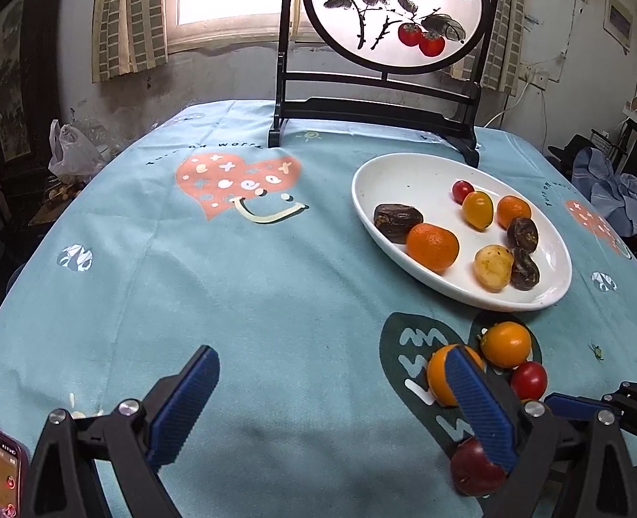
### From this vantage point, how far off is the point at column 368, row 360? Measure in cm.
18.3 cm

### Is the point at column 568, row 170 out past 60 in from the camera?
No

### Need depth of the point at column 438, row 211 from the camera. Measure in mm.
310 mm

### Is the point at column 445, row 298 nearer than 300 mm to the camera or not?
Yes

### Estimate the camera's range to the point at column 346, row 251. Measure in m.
0.253 m

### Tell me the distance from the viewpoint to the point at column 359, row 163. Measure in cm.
37.4 cm

